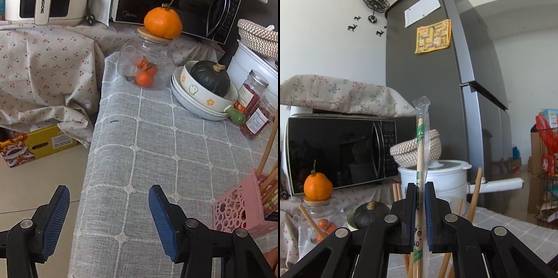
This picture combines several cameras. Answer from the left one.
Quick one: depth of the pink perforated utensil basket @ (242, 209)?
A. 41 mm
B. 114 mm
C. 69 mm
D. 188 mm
D.
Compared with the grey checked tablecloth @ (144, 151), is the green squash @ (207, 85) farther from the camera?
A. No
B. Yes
B.
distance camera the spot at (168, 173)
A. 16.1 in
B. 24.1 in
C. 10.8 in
C.
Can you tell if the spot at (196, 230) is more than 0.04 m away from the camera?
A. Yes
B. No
A.
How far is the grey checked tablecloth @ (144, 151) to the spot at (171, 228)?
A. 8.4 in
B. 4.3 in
A.
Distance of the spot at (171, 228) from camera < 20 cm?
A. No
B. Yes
B.
